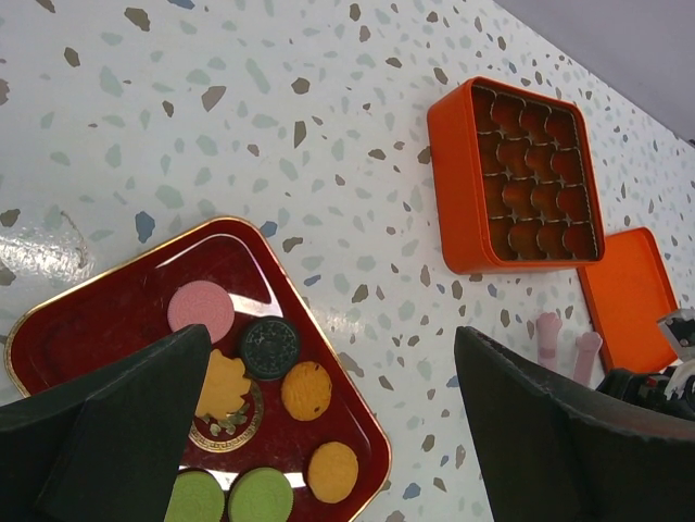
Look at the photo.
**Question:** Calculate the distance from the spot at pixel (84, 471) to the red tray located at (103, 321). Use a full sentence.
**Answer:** The distance separating the spot at pixel (84, 471) and the red tray located at (103, 321) is roughly 0.22 m.

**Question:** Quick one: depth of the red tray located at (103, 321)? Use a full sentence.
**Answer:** Looking through the camera, the red tray located at (103, 321) is about 0.27 m away.

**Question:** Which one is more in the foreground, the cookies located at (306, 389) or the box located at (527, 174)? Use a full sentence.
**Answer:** When the cookies located at (306, 389) and the box located at (527, 174) are compared by distance to the camera, the closer is the cookies.

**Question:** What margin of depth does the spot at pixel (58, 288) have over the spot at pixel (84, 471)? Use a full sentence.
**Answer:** Subtracting the depth of the spot at pixel (84, 471) from that of the spot at pixel (58, 288) gives 0.18 m.

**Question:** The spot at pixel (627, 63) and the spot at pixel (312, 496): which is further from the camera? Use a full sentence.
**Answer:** Comparing the spot at pixel (627, 63) with the spot at pixel (312, 496), the object at greater depth is the spot at pixel (627, 63).

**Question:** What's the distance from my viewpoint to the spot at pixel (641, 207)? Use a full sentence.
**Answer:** In camera coordinates, the spot at pixel (641, 207) has a depth of 0.63 m.

